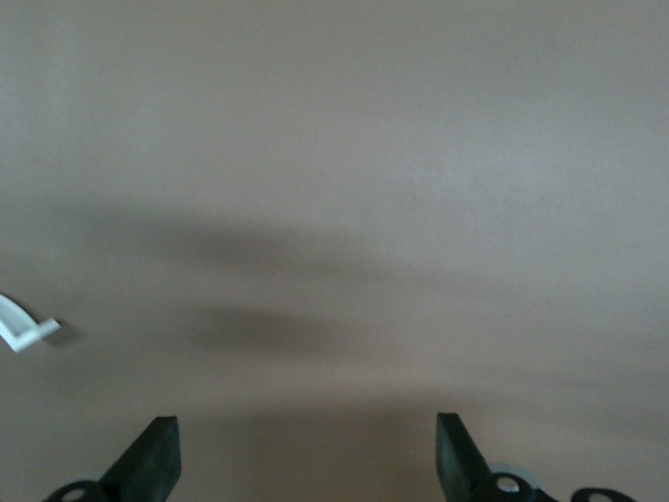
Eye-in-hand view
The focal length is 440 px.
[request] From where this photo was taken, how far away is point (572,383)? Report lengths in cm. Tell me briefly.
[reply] I'd estimate 34.9 centimeters.
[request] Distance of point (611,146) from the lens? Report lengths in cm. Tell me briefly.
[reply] Approximately 32.9 centimeters.
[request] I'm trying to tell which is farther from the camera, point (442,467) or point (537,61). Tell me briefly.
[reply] The farther one is point (537,61).
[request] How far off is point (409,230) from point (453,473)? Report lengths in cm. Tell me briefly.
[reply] About 22.9 centimeters, straight-line.
